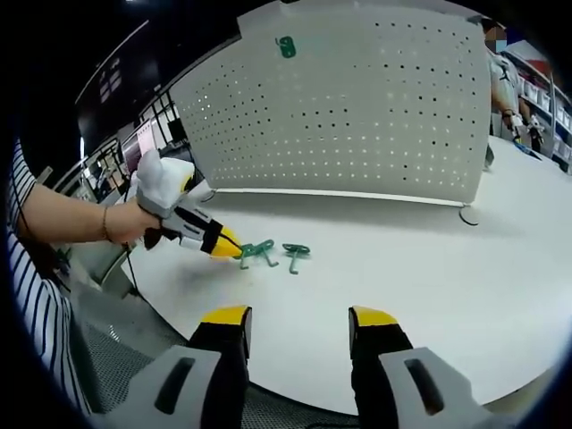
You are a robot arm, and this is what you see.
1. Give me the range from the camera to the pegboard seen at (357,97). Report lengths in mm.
250
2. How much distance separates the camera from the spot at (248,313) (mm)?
92
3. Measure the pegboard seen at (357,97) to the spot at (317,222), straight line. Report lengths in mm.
234
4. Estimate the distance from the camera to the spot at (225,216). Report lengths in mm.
435
